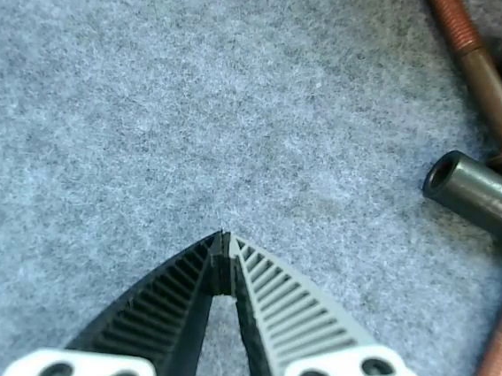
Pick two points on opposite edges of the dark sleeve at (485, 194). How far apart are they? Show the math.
Real size ≈ 1.6 cm
Endpoints: (470, 221), (497, 174)
Apparent size = √((497 - 470)² + (221 - 174)²) = 54 px
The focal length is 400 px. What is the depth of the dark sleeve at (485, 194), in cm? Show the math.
Distance from the camera = focal length · real size / apparent size = 400 · 1.6 / 54 = 11.9 cm
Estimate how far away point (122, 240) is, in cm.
12.1
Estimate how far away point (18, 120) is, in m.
0.12
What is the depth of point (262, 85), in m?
0.13
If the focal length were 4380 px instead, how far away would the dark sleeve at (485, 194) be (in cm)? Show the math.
Distance from the camera = focal length · real size / apparent size = 4380 · 1.6 / 54 = 129.8 cm
